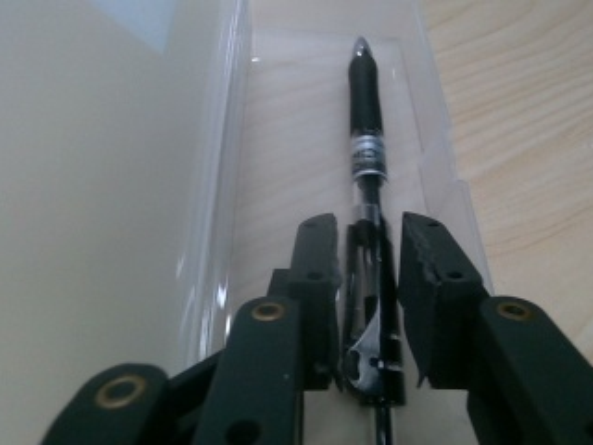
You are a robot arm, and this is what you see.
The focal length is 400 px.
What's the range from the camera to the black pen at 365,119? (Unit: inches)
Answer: ~5.0 in
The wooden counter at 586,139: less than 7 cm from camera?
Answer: nope
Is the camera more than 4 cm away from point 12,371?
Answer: yep
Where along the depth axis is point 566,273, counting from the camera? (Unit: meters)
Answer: ~0.127 m
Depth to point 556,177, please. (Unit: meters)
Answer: ~0.148 m
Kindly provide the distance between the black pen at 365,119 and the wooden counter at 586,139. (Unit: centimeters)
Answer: ~10.6 cm
